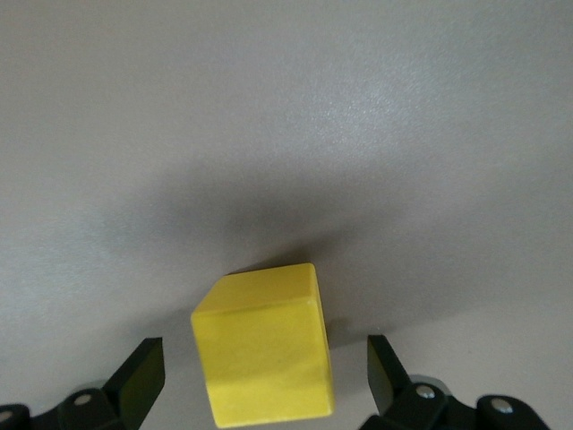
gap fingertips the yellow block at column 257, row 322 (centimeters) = 3
